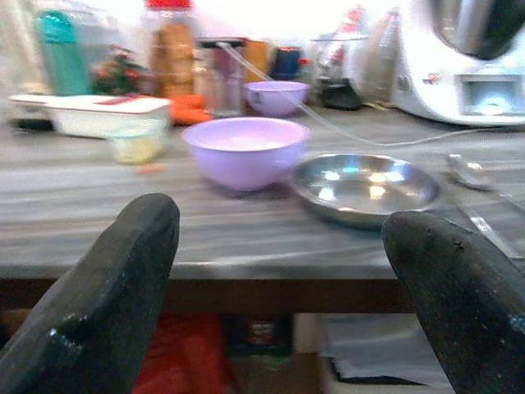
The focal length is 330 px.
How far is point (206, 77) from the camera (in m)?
0.596
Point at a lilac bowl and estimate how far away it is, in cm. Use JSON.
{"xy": [244, 153], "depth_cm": 33.8}
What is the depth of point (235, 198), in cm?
38.0
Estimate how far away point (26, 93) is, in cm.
85.0
